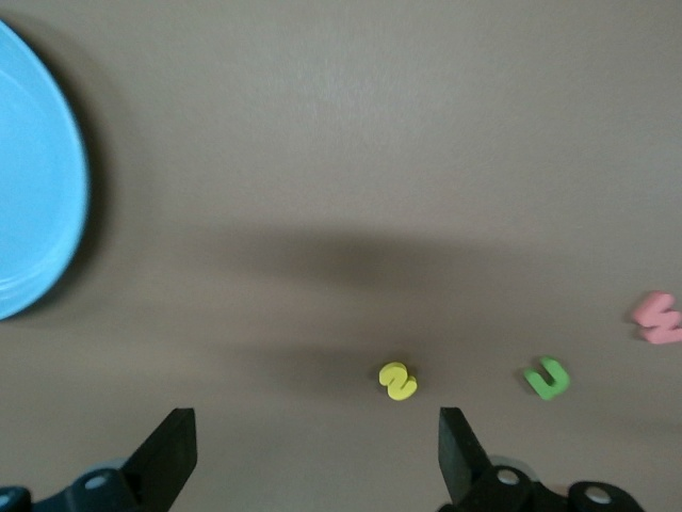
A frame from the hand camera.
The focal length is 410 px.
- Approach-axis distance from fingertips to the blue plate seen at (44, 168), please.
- It's 9.7 cm.
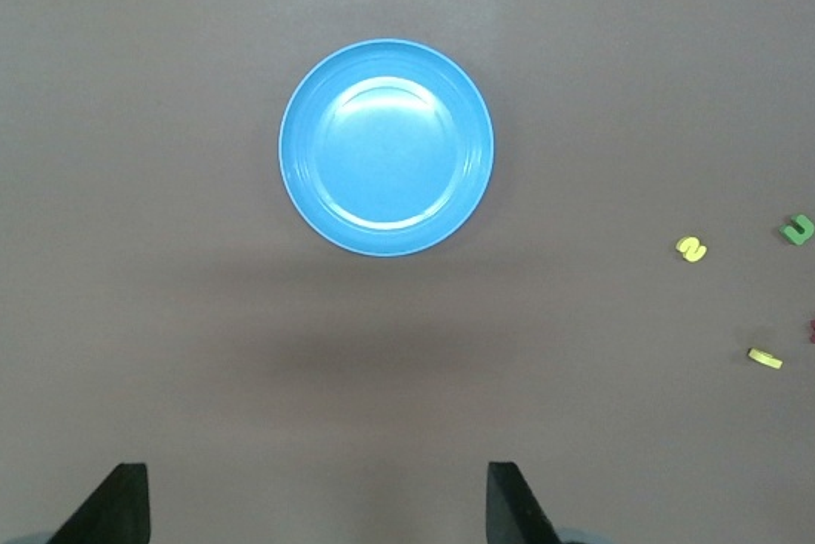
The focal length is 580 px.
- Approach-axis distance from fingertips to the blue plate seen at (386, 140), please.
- It's 39.3 cm.
